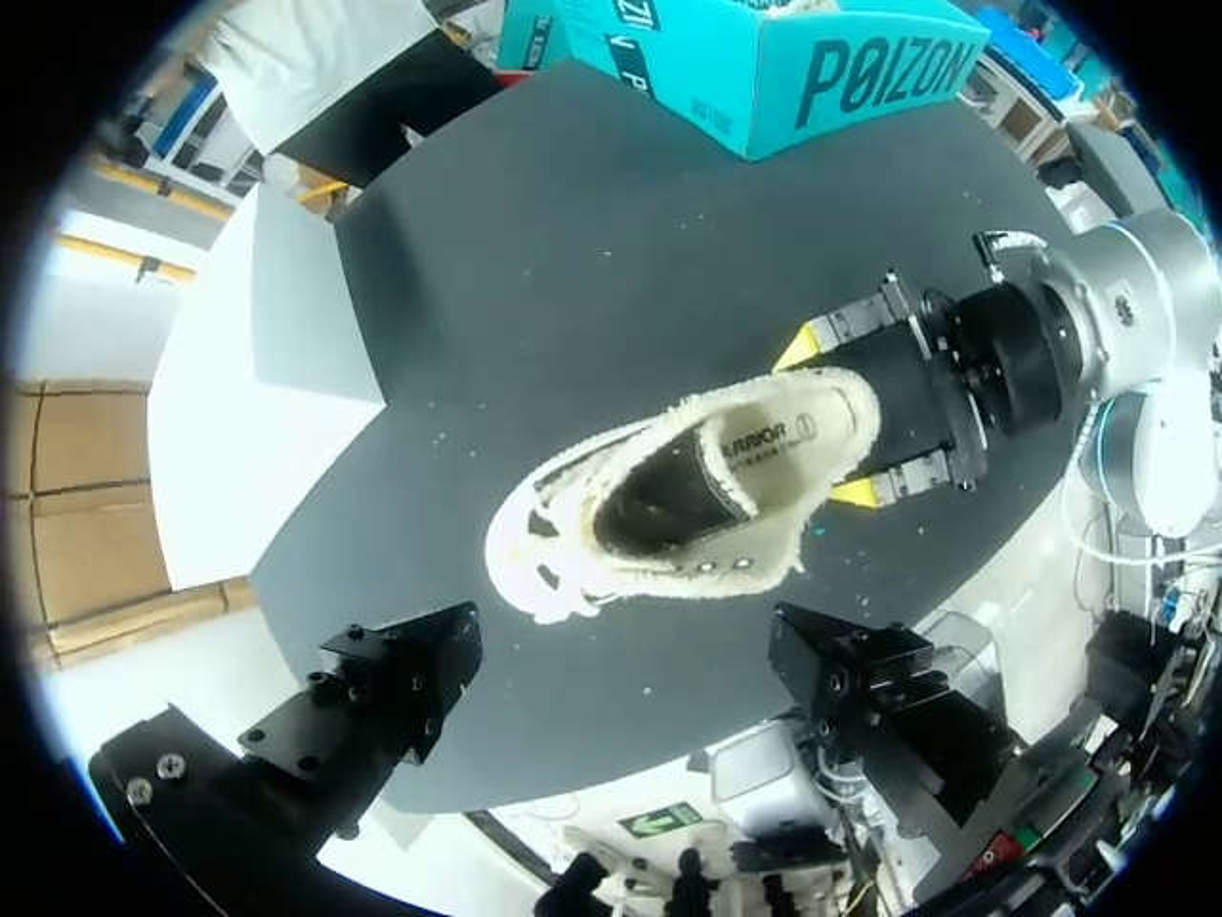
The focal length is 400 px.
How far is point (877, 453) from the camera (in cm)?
24.6
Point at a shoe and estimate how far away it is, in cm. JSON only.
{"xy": [690, 501], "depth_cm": 19.1}
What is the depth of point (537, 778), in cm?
29.3
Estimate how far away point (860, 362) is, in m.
0.25
